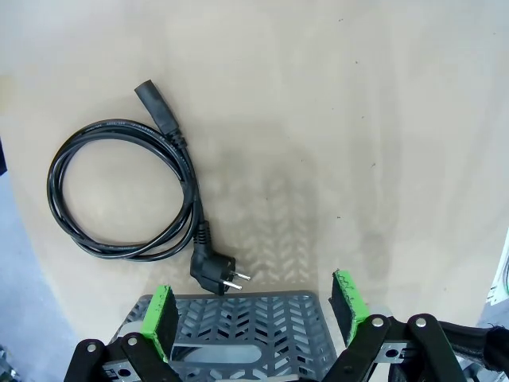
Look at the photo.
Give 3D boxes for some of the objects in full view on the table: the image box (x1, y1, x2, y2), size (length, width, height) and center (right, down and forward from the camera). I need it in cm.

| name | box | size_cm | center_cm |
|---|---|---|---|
| black power cable | [47, 80, 240, 294] | [18.3, 16.8, 3.3] | [-12.4, 2.0, 24.0] |

